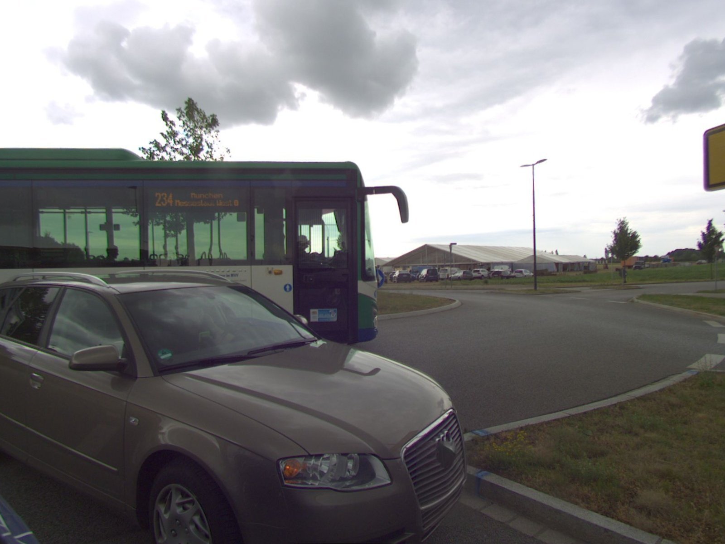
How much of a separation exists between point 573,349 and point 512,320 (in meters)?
4.41

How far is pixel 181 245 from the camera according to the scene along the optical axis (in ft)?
20.9

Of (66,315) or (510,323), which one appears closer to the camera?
(66,315)

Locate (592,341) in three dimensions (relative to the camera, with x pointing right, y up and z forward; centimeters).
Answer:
(435, -128, 874)

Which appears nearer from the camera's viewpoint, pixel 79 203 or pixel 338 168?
pixel 338 168

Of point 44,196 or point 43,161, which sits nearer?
point 43,161

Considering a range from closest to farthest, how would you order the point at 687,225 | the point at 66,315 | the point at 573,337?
the point at 66,315
the point at 687,225
the point at 573,337

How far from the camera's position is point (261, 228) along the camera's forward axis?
6509 millimetres

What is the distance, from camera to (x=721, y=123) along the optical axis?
11.3ft

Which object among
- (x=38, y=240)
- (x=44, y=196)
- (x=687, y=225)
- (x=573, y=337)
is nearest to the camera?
(x=687, y=225)

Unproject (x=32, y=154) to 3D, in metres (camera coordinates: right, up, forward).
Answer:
(-4.72, 1.63, 6.28)

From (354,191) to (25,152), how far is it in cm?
475

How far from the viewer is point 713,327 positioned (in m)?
10.6

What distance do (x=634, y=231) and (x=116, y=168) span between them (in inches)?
1836

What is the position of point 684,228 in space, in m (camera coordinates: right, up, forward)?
(2.41, 0.32, 3.49)

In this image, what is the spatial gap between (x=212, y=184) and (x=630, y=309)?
15235 millimetres

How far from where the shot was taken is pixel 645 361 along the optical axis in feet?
22.6

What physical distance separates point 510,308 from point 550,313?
213cm

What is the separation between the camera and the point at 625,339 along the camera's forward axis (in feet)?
29.3

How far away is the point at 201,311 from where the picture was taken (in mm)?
3428

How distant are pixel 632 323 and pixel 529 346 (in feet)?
17.0

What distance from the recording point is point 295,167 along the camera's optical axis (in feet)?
21.6

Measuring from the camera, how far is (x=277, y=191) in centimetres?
651
